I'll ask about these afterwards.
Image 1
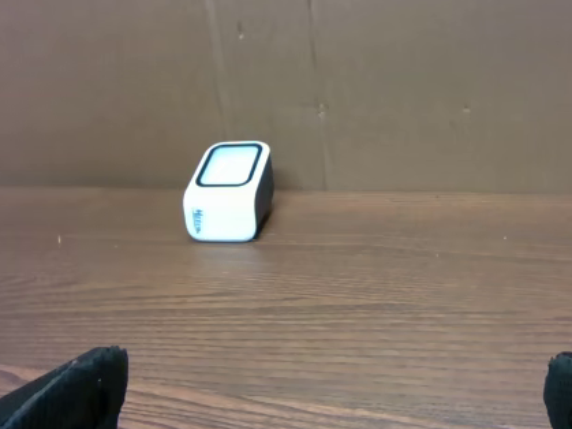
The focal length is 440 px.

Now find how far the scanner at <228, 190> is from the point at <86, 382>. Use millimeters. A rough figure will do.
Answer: 454
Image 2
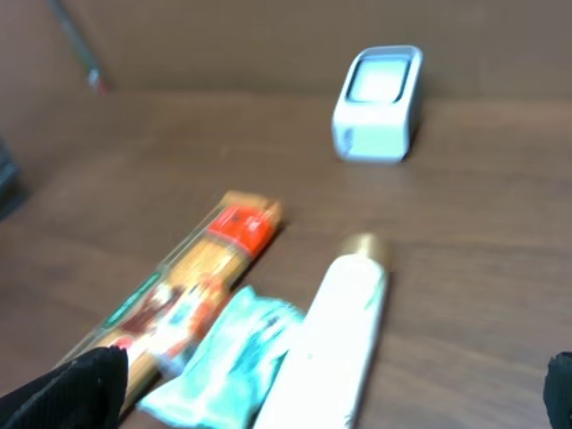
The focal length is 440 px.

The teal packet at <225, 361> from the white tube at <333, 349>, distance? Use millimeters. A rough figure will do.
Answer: 84
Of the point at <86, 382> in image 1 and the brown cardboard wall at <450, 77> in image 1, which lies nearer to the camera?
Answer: point at <86, 382> in image 1
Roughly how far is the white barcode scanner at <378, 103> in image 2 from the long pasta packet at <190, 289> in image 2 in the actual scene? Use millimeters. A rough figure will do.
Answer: 295
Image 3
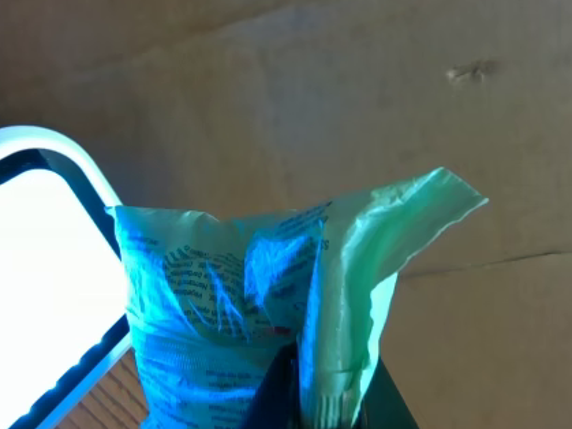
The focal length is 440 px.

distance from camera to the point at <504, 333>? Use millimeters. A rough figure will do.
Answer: 252
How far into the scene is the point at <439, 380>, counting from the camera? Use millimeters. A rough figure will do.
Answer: 283
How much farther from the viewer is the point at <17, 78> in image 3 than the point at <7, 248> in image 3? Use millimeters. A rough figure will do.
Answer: 98
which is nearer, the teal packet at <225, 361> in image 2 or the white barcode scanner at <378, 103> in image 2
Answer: teal packet
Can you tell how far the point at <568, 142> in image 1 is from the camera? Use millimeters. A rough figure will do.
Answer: 528
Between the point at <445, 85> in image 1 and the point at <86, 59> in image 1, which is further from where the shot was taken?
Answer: point at <86, 59> in image 1
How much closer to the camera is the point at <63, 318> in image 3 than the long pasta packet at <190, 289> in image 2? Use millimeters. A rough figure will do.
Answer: 228
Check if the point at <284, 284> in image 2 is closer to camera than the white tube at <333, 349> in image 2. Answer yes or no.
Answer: no
